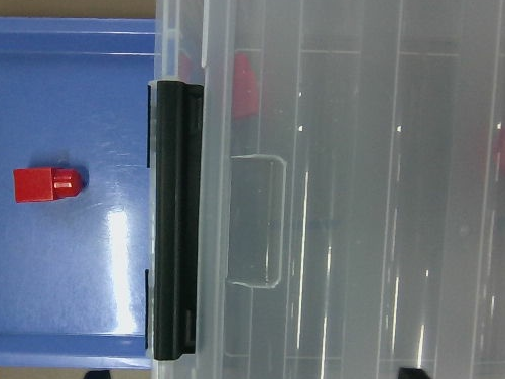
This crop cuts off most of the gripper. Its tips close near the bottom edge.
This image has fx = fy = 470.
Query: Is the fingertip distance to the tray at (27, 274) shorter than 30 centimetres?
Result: No.
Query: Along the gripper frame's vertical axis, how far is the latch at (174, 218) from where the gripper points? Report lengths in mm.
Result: up 35
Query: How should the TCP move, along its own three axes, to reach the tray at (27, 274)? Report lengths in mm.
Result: left 211, then down 47, then forward 315
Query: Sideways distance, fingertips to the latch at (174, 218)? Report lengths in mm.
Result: left 42
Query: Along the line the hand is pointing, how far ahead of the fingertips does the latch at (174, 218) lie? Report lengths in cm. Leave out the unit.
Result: 14.2
